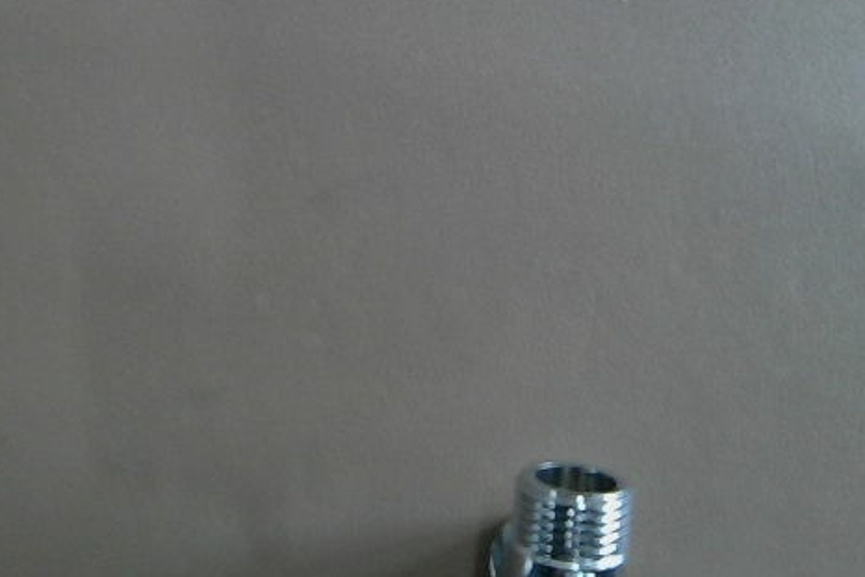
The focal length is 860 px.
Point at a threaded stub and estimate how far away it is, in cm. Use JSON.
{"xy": [572, 525], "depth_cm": 14.5}
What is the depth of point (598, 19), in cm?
17.5
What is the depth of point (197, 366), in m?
0.178
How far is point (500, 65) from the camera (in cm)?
17.6
